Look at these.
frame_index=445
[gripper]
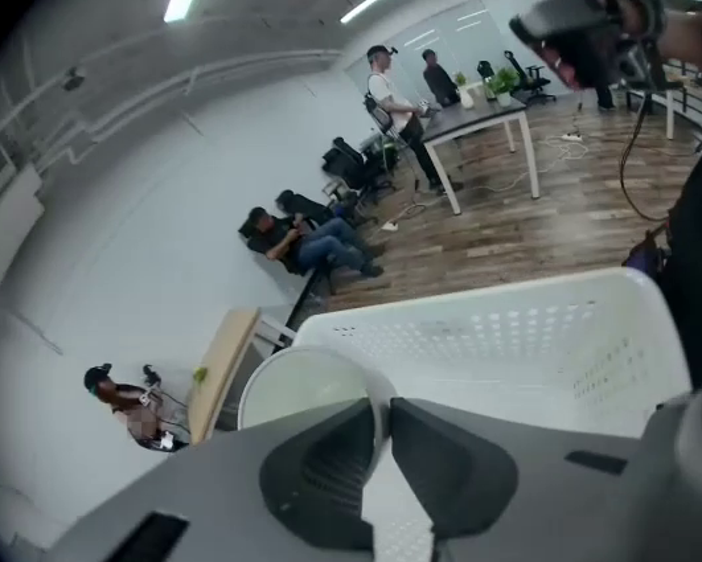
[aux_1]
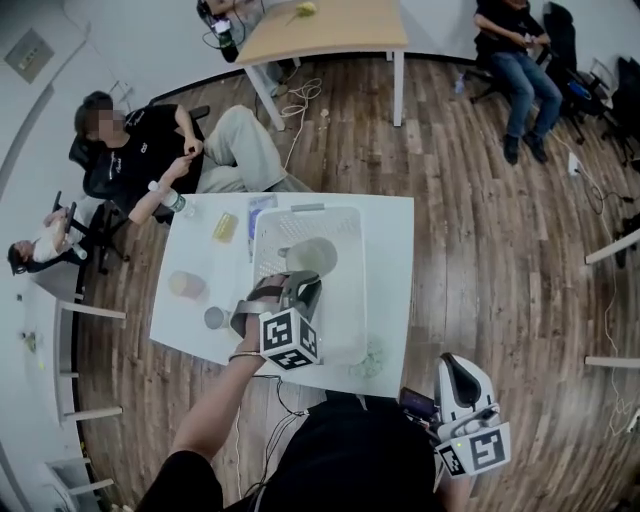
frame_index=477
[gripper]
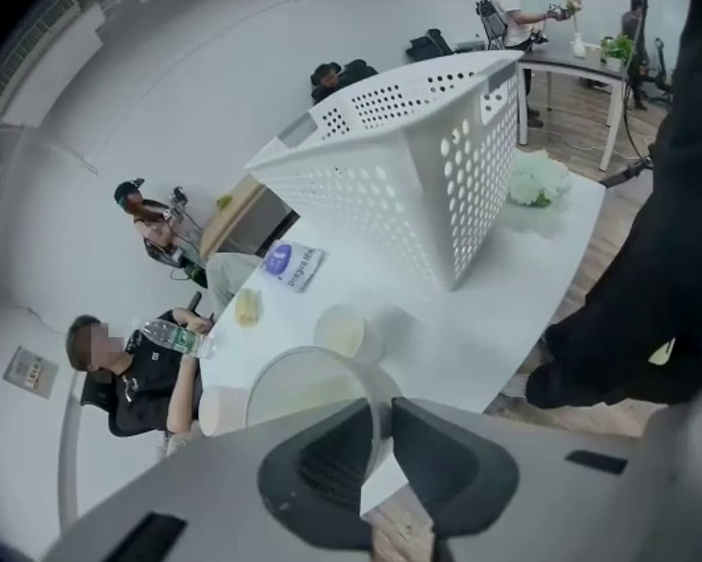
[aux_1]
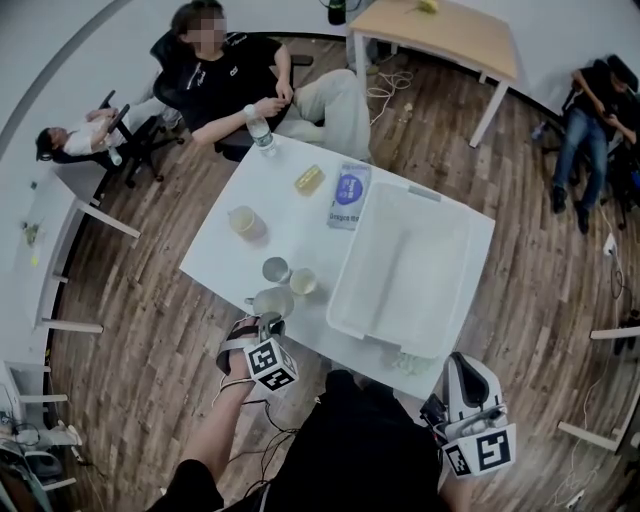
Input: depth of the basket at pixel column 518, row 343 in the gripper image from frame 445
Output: 0.5 ft
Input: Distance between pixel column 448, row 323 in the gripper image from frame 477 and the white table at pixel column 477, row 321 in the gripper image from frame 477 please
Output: 0.1 ft
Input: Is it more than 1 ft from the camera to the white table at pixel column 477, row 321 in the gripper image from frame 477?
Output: No
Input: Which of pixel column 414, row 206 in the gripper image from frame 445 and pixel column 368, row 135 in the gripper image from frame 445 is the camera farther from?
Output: Pixel column 368, row 135 in the gripper image from frame 445
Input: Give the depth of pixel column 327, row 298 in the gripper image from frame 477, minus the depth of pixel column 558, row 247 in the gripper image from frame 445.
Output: -1.8 ft
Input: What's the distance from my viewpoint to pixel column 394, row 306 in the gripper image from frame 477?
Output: 0.9 ft
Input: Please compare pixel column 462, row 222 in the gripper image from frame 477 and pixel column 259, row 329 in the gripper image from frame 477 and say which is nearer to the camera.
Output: Pixel column 462, row 222 in the gripper image from frame 477
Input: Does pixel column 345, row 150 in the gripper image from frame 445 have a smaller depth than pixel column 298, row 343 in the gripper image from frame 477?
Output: No
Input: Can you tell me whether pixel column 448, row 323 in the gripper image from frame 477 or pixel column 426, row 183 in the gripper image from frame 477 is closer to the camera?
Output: Pixel column 426, row 183 in the gripper image from frame 477
